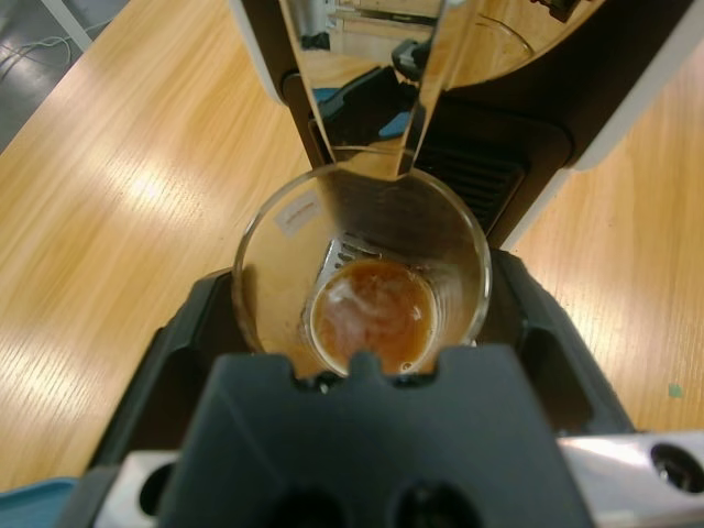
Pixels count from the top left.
[request] Pixel (563,287) or pixel (441,429): which one is farther away from the camera? Format: JSON
[reply] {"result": "pixel (563,287)"}
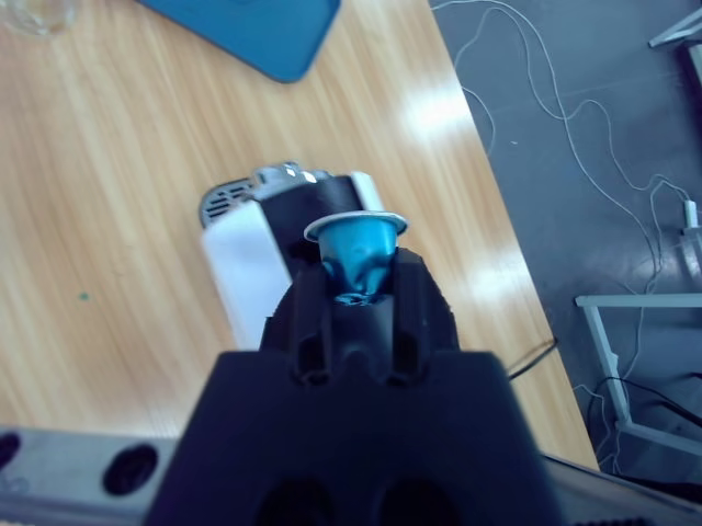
[request] Pixel (162,45) or pixel (497,170): which one is farther away from the camera? Format: JSON
[reply] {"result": "pixel (497,170)"}
